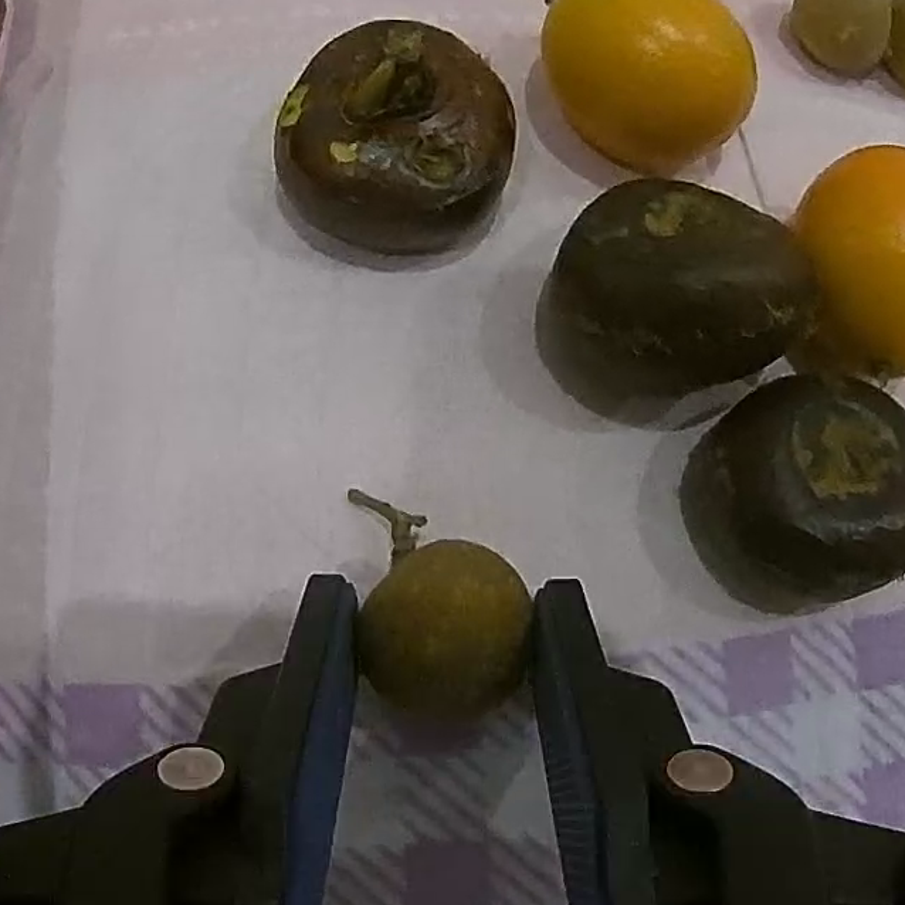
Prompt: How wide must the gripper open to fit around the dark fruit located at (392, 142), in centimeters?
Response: Roughly 3.8 cm

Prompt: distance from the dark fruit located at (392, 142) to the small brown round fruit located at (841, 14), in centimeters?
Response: Roughly 10.9 cm

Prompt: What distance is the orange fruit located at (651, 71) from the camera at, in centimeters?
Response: Roughly 13.7 cm

